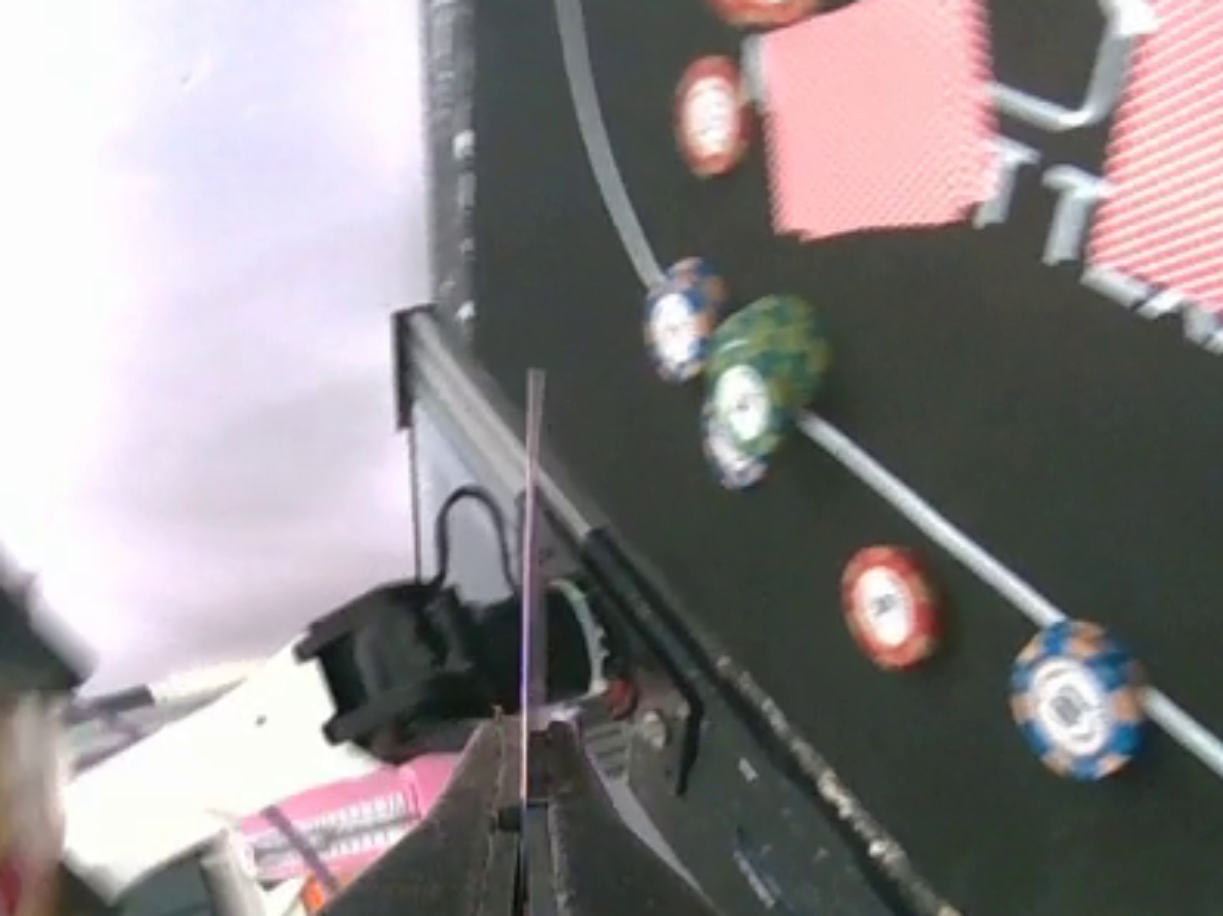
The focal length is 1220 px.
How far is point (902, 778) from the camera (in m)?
0.429
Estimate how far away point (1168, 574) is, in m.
0.300
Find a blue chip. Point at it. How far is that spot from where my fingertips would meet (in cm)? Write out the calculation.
Where the fingertips would meet: pixel (528, 746), depth ≈ 14.9 cm
Blue chip: pixel (1079, 682), depth ≈ 32.5 cm
Ahead = object depth - fingertip depth = 32.5 - 14.9 = 17.6 cm
Right of the fingertips ≈ 14.6 cm
Down from the fingertips ≈ 0.6 cm
Straight-line distance = √(ahead² + right² + down²) = √(17.6² + 14.6² + 0.6²) = 22.9 cm
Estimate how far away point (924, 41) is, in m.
0.332
